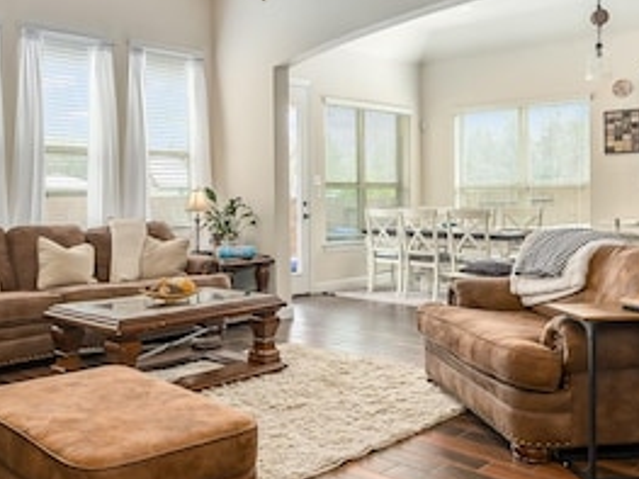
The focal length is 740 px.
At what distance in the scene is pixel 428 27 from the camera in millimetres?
8702

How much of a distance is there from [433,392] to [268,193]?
311cm

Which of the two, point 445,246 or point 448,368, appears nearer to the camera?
point 448,368

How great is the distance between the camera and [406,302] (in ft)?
25.5

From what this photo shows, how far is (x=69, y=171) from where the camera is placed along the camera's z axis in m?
6.10

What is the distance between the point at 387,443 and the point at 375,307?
13.4ft

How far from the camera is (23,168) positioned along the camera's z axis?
5.65 m

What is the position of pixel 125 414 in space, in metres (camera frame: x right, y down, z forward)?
(-0.64, 0.57, 2.39)

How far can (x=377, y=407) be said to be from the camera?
13.0ft

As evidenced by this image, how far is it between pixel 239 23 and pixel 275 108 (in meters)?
0.96

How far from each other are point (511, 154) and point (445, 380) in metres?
5.63

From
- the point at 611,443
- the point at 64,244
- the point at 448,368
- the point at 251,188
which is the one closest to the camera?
the point at 611,443

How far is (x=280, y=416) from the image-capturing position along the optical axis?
3769 mm

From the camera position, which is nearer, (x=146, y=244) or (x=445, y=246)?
(x=146, y=244)

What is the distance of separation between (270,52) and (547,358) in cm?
435

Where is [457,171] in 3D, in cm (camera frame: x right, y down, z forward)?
(175, -89, 962)

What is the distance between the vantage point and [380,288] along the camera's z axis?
8.96 metres

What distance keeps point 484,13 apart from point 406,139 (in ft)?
6.81

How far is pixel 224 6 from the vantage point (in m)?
7.07

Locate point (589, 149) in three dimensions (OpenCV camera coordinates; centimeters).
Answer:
(299, -103, 849)

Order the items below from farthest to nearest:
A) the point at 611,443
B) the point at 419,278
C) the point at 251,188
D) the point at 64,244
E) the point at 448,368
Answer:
the point at 419,278
the point at 251,188
the point at 64,244
the point at 448,368
the point at 611,443

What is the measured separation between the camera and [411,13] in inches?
222
